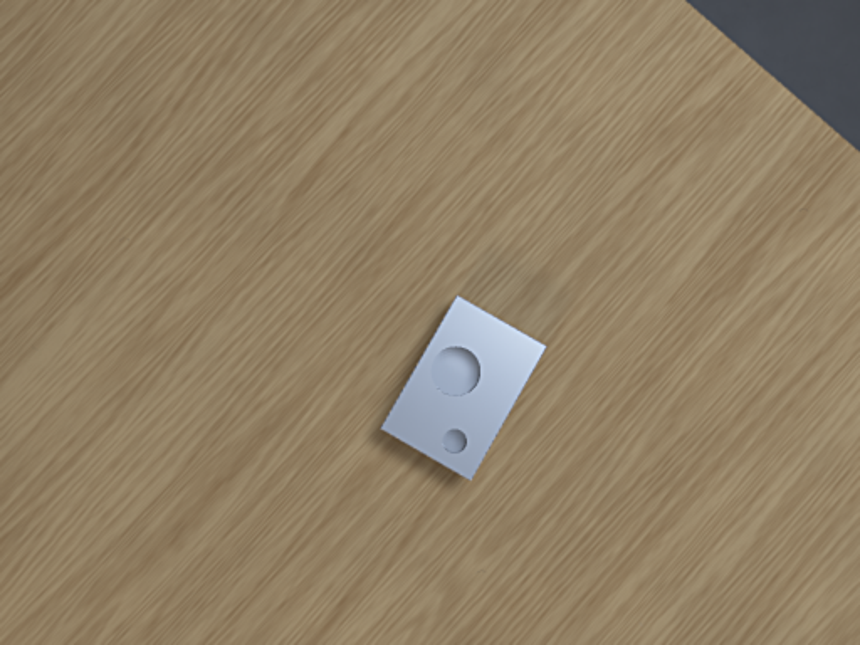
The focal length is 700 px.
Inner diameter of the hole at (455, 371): 2.5 cm
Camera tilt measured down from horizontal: 86 deg
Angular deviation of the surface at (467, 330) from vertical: 90 deg
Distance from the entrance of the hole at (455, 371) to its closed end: 0.8 cm
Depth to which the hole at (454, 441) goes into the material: 0.7 cm
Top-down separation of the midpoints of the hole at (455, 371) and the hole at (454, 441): 3.4 cm
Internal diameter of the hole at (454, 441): 1.2 cm
